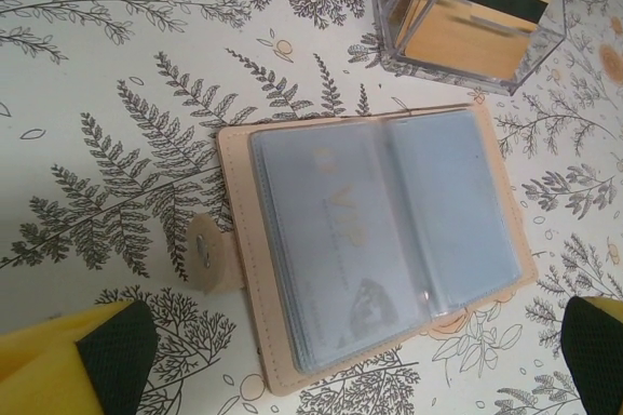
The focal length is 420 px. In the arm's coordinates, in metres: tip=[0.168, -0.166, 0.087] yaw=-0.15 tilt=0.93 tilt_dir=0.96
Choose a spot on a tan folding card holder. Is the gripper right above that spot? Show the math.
Tan folding card holder: at (284, 379)
Where the gripper would land: (251, 319)
Offset right in the picture ≈ 0.014 m
Offset up in the picture ≈ -0.021 m
Picture right, in the arm's axes = (cos(yaw), sin(yaw)) = (cos(-0.15), sin(-0.15)) = (0.989, -0.149)
Picture up, in the arm's axes = (-sin(yaw), cos(yaw)) = (0.149, 0.989)
Move = offset right × picture right + offset up × picture up = 0.014 × (0.989, -0.149) + (-0.021) × (0.149, 0.989) = (0.011, -0.023) m
Goal = tip + move = (0.168, -0.166) + (0.011, -0.023) = (0.179, -0.189) m
Length of the move = √(0.011² + (-0.023)²) = 0.025 m
Lined up (within 0.02 m)? 0.025 ≥ 0.02, so no
